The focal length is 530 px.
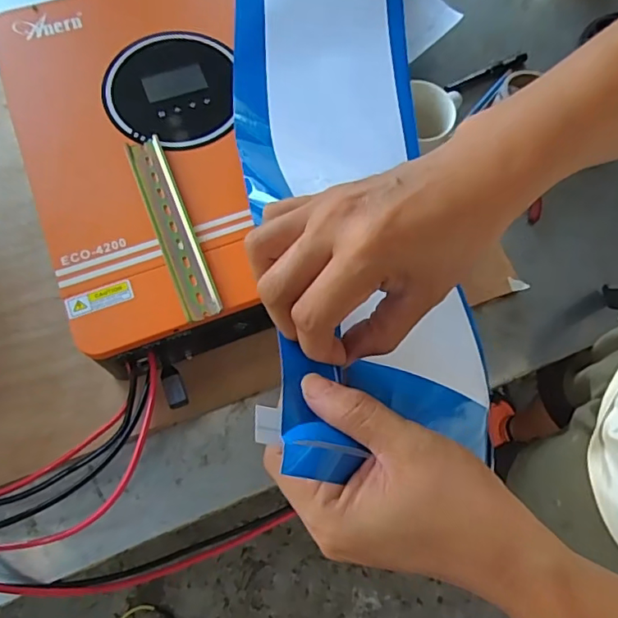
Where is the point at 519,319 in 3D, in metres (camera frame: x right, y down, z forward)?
(0.258, 0.013, 0.651)

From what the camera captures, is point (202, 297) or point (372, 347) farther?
point (202, 297)

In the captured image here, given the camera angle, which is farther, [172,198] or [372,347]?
[172,198]

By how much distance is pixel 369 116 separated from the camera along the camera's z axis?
0.591 metres

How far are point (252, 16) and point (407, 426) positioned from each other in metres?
0.547

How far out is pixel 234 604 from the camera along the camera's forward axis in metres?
1.191

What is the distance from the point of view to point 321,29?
617mm

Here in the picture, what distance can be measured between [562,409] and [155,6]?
0.797m

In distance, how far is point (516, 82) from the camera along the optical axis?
0.711m

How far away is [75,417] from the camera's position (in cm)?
54.7

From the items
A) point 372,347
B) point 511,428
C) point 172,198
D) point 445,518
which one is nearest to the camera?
point 445,518

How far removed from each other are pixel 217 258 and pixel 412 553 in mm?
336

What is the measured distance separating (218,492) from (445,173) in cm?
42.7

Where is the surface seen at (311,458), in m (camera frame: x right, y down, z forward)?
(0.001, 0.070, 0.248)

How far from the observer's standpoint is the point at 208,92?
56.6 cm

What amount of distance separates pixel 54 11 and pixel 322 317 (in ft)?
1.815

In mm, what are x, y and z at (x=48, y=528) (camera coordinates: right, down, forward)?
(-268, 226, 536)

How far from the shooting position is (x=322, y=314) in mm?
253

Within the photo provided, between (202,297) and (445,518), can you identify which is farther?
(202,297)

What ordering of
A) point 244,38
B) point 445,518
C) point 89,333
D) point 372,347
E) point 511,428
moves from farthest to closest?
point 511,428 → point 244,38 → point 89,333 → point 372,347 → point 445,518

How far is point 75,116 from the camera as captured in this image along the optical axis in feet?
1.826

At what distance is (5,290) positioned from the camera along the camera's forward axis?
593 millimetres

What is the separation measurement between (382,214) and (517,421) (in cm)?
109.9
